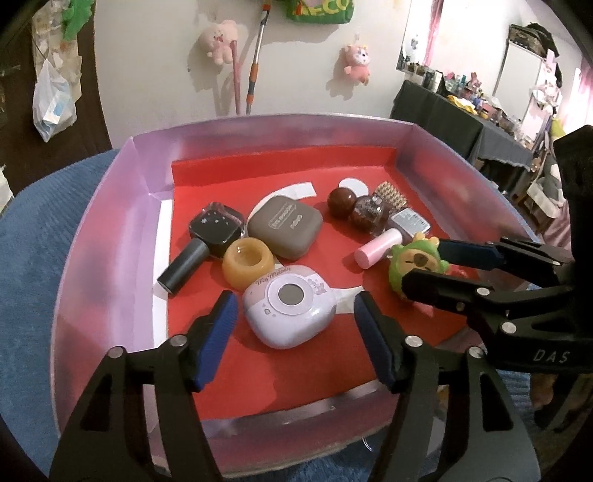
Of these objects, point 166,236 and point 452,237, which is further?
point 452,237

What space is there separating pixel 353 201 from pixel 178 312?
0.529 feet

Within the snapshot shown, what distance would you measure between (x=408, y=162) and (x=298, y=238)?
20.1cm

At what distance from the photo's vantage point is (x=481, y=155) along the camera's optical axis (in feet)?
2.874

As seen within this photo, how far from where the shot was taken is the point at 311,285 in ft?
0.421

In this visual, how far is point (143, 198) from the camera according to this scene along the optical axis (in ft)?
0.617

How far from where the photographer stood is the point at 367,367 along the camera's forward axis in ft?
0.389

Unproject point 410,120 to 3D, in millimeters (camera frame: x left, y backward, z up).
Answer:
(-757, -1221, 768)

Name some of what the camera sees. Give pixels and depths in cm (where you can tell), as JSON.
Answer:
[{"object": "black star bottle", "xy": [217, 231], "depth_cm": 15.4}, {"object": "brown eye shadow compact", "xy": [284, 231], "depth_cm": 16.2}, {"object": "amber ring-shaped jar", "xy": [247, 267]}, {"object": "red liner", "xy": [304, 370], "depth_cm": 11.6}, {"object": "lilac camera-shaped case", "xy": [291, 305], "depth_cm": 11.9}]

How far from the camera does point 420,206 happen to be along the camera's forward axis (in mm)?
226

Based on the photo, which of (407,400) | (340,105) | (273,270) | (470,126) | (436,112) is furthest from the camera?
(340,105)

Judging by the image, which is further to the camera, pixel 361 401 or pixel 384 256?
pixel 384 256

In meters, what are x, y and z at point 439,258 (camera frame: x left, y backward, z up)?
(-0.104, -0.140, -0.015)

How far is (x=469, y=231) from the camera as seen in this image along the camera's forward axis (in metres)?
0.192

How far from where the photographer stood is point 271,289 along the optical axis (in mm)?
124

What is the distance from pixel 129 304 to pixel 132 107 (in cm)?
130.6

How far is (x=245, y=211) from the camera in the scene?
19.6cm

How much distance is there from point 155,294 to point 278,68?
49.31 inches
